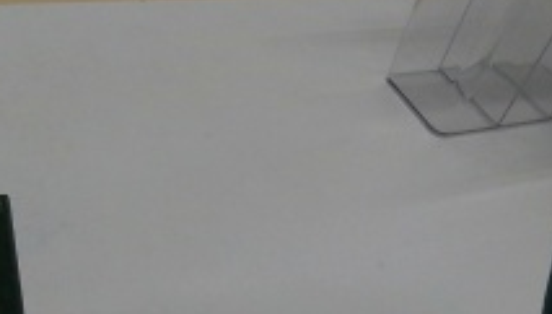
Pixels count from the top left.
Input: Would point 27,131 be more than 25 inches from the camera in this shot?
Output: nope
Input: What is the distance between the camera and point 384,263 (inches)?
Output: 9.6 inches
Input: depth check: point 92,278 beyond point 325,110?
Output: nope
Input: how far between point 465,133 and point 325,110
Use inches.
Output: 3.3 inches
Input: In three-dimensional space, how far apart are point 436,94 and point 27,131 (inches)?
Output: 9.1 inches
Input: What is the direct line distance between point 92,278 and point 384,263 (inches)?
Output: 4.9 inches
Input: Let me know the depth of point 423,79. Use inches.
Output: 13.6 inches
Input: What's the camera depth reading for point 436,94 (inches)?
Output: 13.7 inches
